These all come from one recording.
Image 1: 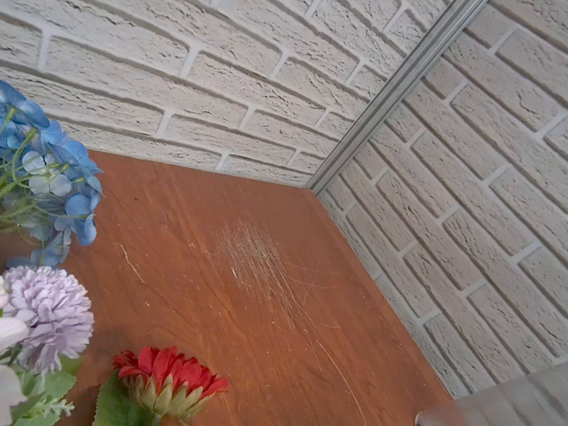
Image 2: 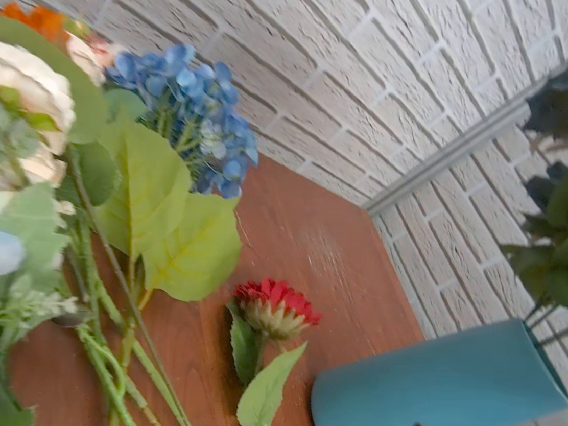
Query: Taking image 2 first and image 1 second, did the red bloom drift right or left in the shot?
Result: Left
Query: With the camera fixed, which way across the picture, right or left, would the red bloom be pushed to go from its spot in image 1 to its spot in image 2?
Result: Right
